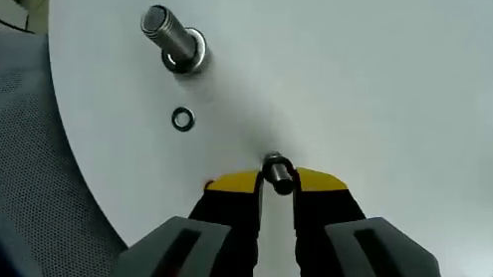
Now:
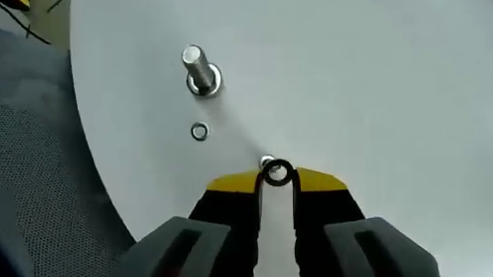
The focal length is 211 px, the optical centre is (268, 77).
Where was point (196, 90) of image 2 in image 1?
[174, 65]
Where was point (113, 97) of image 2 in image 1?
[89, 79]
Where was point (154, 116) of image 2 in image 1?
[131, 99]
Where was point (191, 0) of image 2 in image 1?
out of view
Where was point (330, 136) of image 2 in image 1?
[347, 121]
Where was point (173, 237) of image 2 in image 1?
on the gripper
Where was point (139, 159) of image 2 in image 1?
[119, 152]
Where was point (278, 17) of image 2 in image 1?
out of view
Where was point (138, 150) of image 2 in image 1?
[117, 142]
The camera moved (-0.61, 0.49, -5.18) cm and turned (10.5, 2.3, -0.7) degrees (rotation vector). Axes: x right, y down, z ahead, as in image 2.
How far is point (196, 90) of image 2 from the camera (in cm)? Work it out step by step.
Match in image 1: (174, 65)
Lens distortion: too large to triangulate
Estimated depth ≈ 19.5 cm
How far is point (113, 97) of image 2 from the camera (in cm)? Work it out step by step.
Match in image 1: (89, 79)
Lens distortion: too large to triangulate
Estimated depth ≈ 20.0 cm
